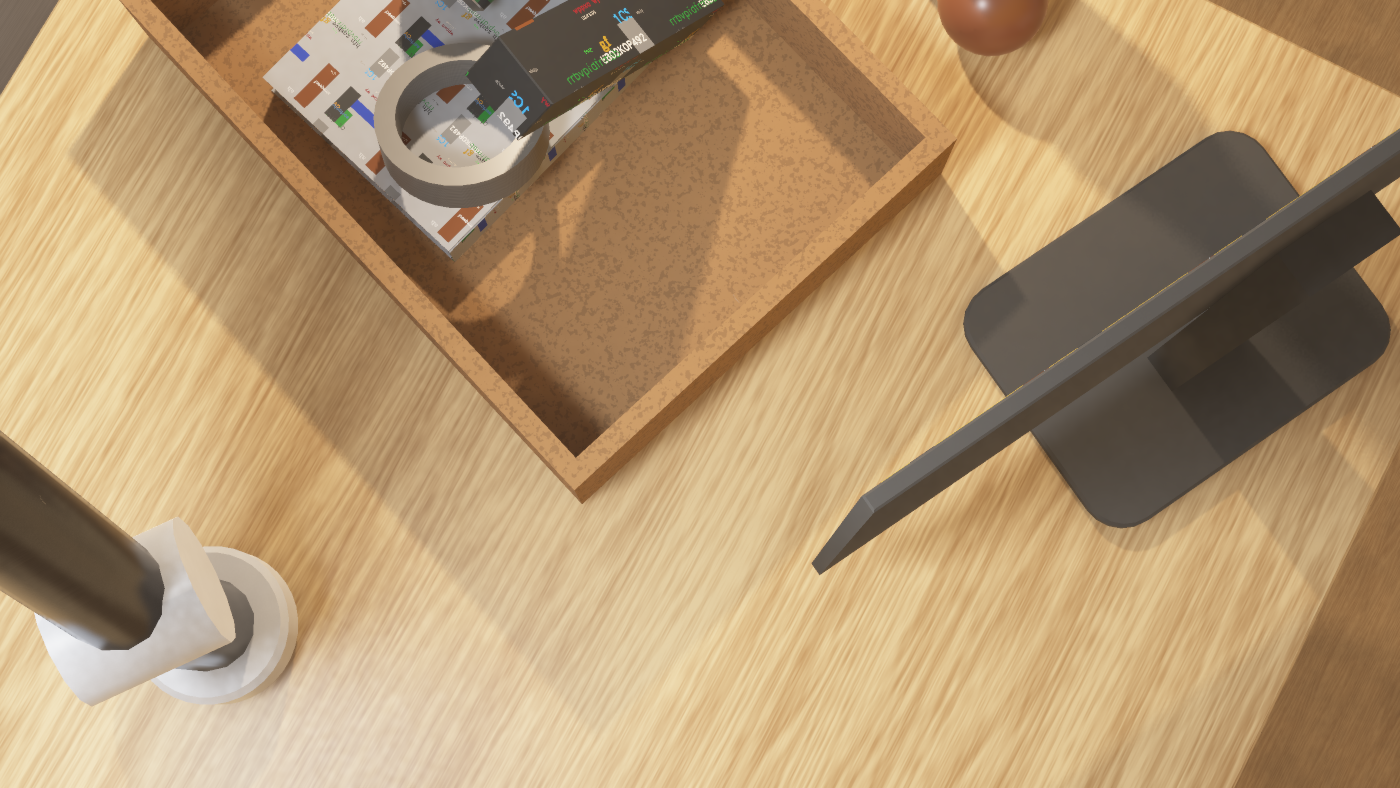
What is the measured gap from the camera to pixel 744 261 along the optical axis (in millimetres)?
1203

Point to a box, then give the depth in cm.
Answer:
[578,54], 108.3 cm

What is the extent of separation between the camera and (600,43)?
109.8 cm

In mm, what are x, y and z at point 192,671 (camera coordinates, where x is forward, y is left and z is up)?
(1131, 291, -159)

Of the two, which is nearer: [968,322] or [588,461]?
[588,461]

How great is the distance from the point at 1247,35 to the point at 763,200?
0.32 m

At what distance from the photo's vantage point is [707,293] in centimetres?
120.0

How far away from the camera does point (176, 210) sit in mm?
1211

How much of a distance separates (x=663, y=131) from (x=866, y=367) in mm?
192

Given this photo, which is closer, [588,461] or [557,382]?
[588,461]

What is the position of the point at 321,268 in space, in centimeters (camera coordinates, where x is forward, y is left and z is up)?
(120.5, 23.1, 7.7)

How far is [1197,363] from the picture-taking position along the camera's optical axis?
111.2cm

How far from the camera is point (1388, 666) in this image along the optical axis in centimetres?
203.0

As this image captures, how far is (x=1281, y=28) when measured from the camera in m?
2.14

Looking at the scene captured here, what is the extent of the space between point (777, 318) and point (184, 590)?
39.6 cm

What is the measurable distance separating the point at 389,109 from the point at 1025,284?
0.39 metres

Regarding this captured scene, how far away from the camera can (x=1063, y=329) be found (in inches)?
46.84
